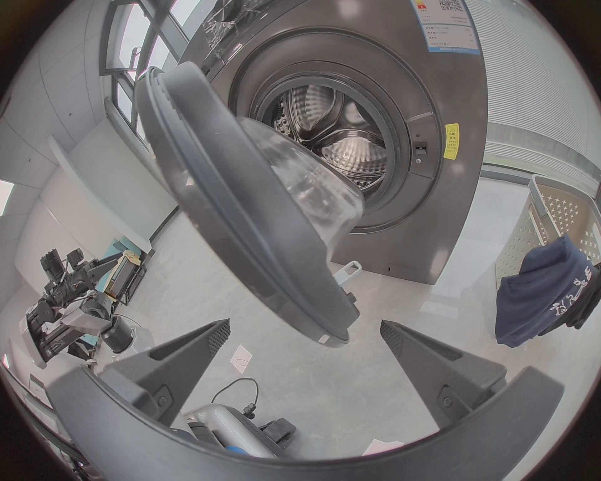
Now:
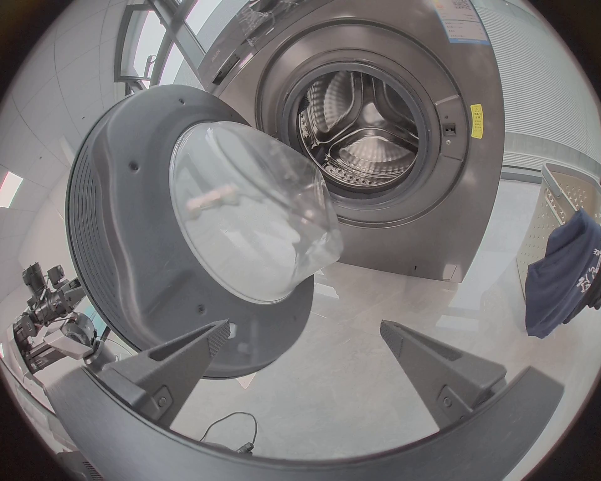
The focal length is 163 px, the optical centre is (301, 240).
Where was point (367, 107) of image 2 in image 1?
[349, 106]
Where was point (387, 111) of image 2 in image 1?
[369, 112]
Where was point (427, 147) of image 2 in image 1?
[395, 164]
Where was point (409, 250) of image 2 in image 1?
[382, 254]
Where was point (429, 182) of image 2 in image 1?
[397, 197]
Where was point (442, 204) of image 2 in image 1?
[411, 217]
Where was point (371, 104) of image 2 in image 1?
[353, 104]
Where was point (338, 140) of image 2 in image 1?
[320, 139]
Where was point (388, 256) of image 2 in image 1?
[363, 257]
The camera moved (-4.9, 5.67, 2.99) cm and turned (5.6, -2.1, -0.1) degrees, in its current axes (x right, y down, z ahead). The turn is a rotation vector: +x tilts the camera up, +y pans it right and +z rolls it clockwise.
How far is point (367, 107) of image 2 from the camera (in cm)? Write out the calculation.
Same point in image 1: (349, 106)
Lens distortion: too large to triangulate
Depth by eye ≈ 41.1 cm
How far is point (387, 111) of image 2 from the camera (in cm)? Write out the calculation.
Same point in image 1: (369, 112)
Lens distortion: too large to triangulate
Depth by eye ≈ 39.0 cm
